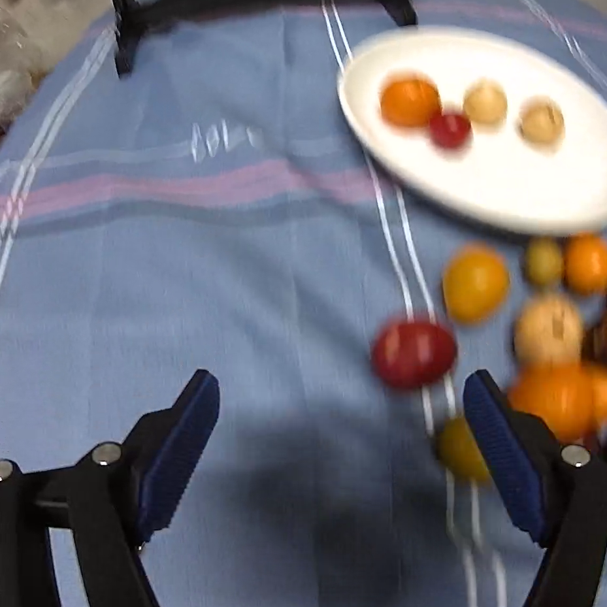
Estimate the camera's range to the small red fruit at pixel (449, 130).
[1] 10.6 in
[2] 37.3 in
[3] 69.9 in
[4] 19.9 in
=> 1
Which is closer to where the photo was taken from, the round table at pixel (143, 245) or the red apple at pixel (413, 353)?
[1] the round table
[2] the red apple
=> 2
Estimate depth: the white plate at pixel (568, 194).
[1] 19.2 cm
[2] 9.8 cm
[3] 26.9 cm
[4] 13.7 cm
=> 3
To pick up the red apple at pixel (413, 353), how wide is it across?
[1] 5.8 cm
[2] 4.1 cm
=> 2
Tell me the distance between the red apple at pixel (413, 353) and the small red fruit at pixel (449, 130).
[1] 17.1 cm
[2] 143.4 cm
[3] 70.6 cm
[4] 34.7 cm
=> 1
